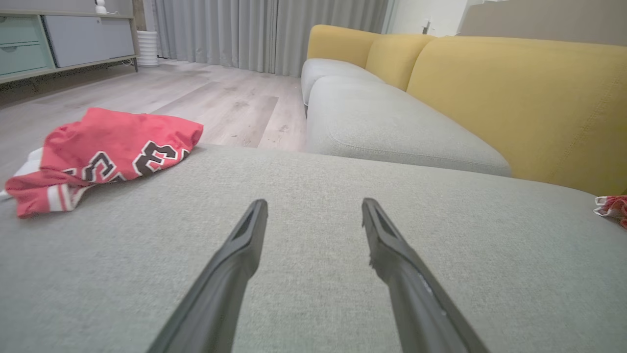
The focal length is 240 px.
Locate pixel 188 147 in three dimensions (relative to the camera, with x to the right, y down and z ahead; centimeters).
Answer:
(-19.3, -6.1, 36.6)

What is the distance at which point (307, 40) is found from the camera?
3230mm

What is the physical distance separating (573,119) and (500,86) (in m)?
0.287

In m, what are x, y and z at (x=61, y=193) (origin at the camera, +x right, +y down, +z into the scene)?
(-0.249, 0.007, 0.224)

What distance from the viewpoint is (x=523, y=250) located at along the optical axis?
262mm

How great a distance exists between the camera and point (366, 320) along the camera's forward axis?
17.8cm

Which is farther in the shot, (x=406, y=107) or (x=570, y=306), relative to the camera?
(x=406, y=107)

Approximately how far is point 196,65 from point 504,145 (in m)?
3.504

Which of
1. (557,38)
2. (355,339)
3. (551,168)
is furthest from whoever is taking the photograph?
(557,38)

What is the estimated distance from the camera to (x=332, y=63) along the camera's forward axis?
7.026 ft

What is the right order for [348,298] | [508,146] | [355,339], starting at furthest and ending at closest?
[508,146] → [348,298] → [355,339]

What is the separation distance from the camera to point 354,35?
250.0 centimetres

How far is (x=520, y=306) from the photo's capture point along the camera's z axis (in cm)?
20.3

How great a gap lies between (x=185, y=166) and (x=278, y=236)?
0.613ft

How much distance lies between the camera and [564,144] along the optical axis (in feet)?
1.949

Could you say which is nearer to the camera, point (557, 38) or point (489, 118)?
point (489, 118)

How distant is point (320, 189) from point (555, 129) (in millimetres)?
718

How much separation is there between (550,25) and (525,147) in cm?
72.6

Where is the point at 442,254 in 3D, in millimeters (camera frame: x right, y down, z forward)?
(130, 69, 240)

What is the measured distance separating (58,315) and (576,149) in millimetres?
967

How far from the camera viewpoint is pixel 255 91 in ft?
7.686

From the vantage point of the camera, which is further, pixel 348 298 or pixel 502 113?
pixel 502 113

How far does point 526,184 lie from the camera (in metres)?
0.456
